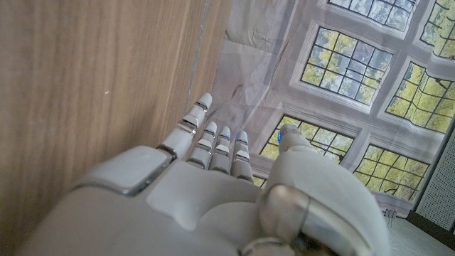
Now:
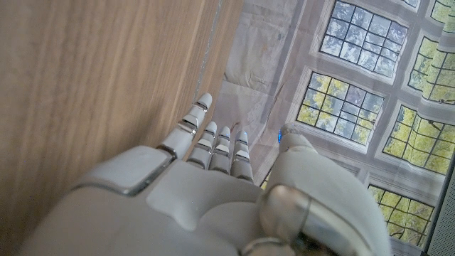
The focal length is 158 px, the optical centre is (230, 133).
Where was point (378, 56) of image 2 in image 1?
[392, 7]
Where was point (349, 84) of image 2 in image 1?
[357, 40]
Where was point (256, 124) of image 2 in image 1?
[259, 85]
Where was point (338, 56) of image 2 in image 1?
[348, 8]
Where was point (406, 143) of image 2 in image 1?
[410, 102]
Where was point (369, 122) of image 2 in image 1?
[375, 81]
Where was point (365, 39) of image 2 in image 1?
out of view
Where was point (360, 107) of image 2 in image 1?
[367, 65]
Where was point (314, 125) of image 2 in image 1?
[319, 85]
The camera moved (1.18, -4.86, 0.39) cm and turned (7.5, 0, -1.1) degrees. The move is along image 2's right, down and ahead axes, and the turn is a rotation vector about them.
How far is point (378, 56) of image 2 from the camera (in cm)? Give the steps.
Match in image 1: (392, 7)
Lens distortion: small, but non-square pixels can throw off triangulation
Depth by eye ≈ 54.3 cm
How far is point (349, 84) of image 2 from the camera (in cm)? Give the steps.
Match in image 1: (357, 40)
Lens distortion: small, but non-square pixels can throw off triangulation
Depth by eye ≈ 54.7 cm
